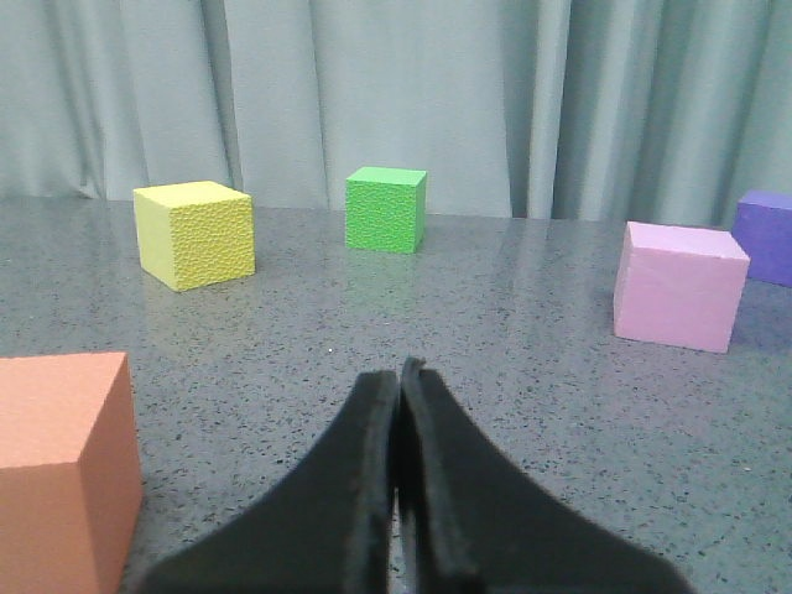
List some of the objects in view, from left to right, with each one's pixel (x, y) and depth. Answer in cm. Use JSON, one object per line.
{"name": "orange block", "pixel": [71, 491], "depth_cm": 15.8}
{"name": "yellow block", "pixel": [191, 235], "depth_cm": 41.0}
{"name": "green block", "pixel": [385, 207], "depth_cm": 50.4}
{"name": "pink block", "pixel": [675, 286], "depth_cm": 35.7}
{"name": "purple block", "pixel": [762, 224], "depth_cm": 47.6}

